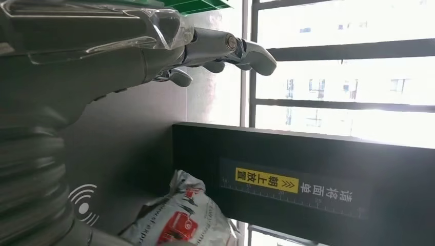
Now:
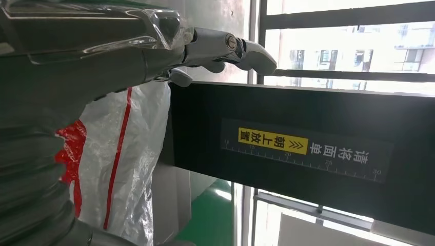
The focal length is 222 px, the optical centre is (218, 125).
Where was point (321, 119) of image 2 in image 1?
[309, 161]
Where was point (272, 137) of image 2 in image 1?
[266, 177]
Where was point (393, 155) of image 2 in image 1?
[373, 195]
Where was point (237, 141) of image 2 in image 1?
[234, 179]
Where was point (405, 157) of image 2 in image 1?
[384, 197]
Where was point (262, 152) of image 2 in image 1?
[257, 190]
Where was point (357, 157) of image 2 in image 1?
[343, 196]
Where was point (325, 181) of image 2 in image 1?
[316, 218]
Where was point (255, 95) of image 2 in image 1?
[250, 138]
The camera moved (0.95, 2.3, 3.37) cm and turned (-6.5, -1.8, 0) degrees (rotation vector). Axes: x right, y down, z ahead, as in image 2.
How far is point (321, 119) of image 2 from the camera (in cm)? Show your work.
Match in image 1: (309, 161)
Lens distortion: small
With the camera's turn undone = (309, 161) rotated by (6.5, 1.8, 0) degrees = (316, 136)
Shift in y = 136 − 119 = 17 px
Pixels from centre = 136 − 125 = 11 px
Depth = (focal length × move down − pixels from centre × move ahead) / shift = (222 × 2.3 − 11 × 3.37) / 17 = (510.6 − 37.07) / 17 = 473.53 / 17 = 27.9 cm
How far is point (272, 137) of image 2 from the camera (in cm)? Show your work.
Match in image 1: (266, 177)
Lens distortion: small
With the camera's turn undone = (266, 177) rotated by (6.5, 1.8, 0) degrees = (272, 151)
Shift in y = 151 − 137 = 14 px
Pixels from centre = 151 − 125 = 26 px
Depth = (focal length × move down − pixels from centre × move ahead) / shift = (222 × 2.3 − 26 × 3.37) / 14 = (510.6 − 87.62) / 14 = 422.98 / 14 = 30.2 cm
